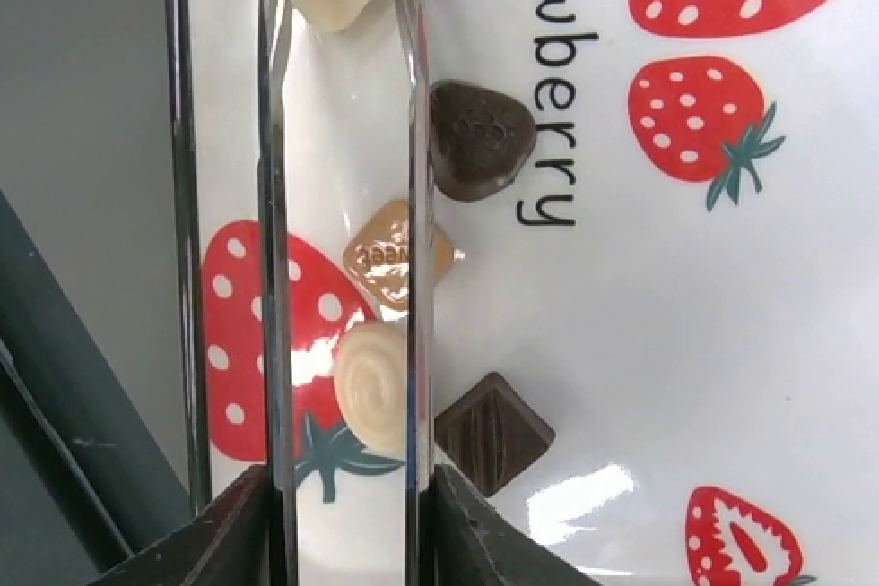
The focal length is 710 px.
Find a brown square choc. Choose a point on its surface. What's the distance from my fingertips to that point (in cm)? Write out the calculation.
Where the fingertips would meet: at (351, 481), depth ≈ 14.9 cm
Brown square choc: at (490, 434), depth ≈ 19.9 cm
Ahead = object depth - fingertip depth = 19.9 - 14.9 = 5.0 cm
Right of the fingertips ≈ 3.8 cm
Down from the fingertips ≈ -0.6 cm
Straight-line distance = √(ahead² + right² + down²) = √(5.0² + 3.8² + (-0.6)²) = 6.3 cm
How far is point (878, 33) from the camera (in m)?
0.177
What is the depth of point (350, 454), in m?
0.211
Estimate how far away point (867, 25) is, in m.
0.177
